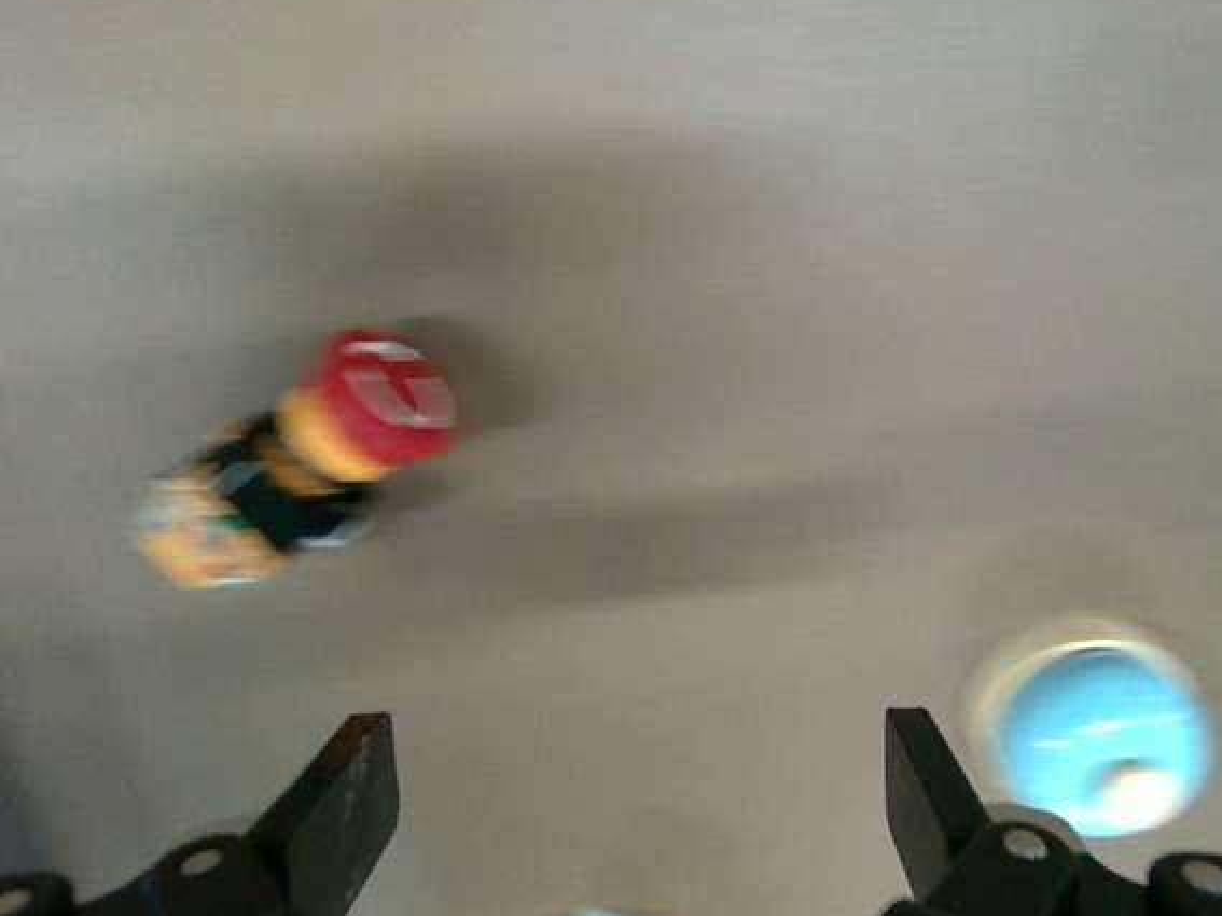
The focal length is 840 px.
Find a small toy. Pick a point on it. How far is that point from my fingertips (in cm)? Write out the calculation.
Where the fingertips would meet: pixel (639, 725), depth: about 16.4 cm
Small toy: pixel (1089, 725), depth: about 23.6 cm
Forward = object depth - fingertip depth = 23.6 - 16.4 = 7.2 cm
Right of the fingertips: about 12.3 cm
Down from the fingertips: about 2.7 cm
Distance = sqrt(forward^2 + right^2 + down^2) = sqrt(7.2^2 + 12.3^2 + 2.7^2) = 14.5 cm
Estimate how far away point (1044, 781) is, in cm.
23.9
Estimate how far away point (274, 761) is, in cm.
27.0
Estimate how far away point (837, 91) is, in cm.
20.8
